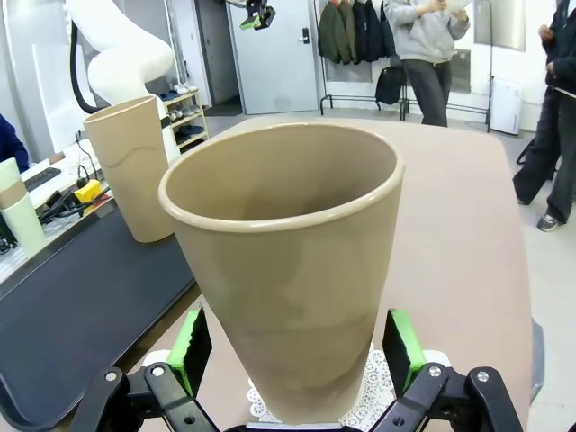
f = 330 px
Q: Taking depth into account, what's the distance between the surface at (382, 244) and the surface at (54, 312)?
A: around 34.0 centimetres
Q: Taking depth into account, what's the distance between the surface at (404, 83) and the surface at (535, 61)?
A: around 164.8 centimetres
Q: Taking depth into account, what's the distance between the surface at (317, 346) and the surface at (282, 44)?
A: around 435.6 centimetres
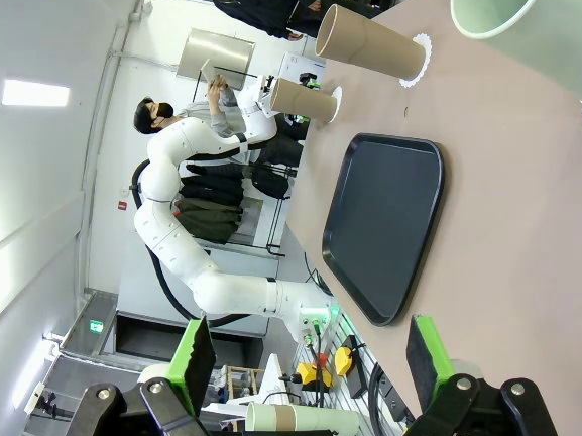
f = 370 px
Q: Taking depth into account, what's the distance between the surface at (172, 58) and the surface at (2, 363)?
A: around 362.6 centimetres
Q: Taking depth into account, what's the distance between the surface at (117, 81) and the surface at (91, 226)?
A: around 177.6 centimetres
Q: Taking depth into account, what's the distance between the surface at (70, 393) and the surface at (404, 429)?
A: around 343.7 centimetres
